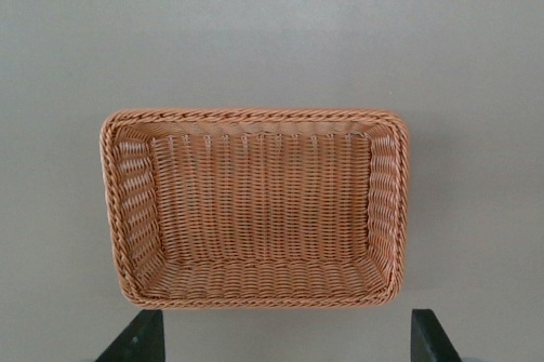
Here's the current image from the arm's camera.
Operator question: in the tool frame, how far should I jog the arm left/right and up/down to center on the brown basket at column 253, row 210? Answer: Left by 0.069 m, down by 0.035 m.
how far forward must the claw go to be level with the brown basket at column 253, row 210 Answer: 0.376 m.
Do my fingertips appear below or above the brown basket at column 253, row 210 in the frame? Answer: Below.
